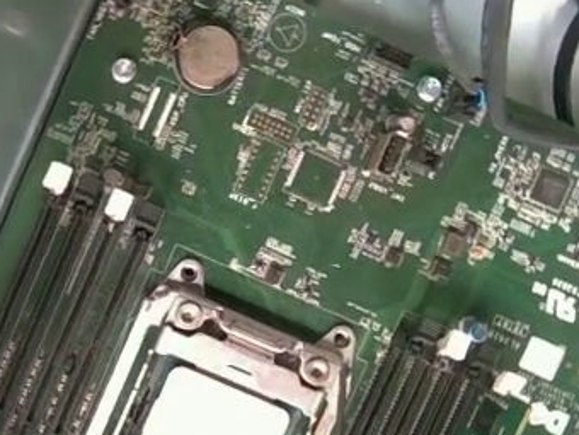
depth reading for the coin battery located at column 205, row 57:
21.9 centimetres
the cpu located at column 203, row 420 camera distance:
22.1 centimetres
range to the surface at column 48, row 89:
21.1 centimetres
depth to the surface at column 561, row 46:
25.0 centimetres
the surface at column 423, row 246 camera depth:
23.9 centimetres
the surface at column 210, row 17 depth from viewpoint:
22.5 centimetres
